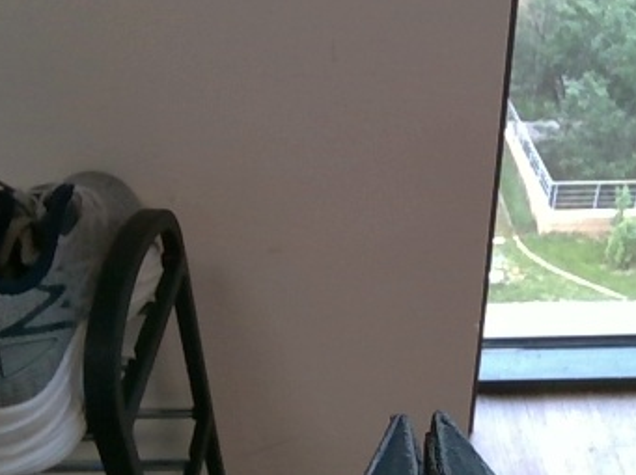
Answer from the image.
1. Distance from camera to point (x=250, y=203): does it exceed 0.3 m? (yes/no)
Yes
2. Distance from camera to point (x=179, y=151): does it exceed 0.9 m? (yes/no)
No
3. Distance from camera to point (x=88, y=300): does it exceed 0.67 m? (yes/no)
No
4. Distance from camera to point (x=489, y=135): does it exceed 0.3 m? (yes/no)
Yes
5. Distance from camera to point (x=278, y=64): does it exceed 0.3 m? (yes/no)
Yes
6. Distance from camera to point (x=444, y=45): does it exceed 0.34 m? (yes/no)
Yes
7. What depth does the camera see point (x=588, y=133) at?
0.994 m
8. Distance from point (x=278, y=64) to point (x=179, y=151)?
0.101 m
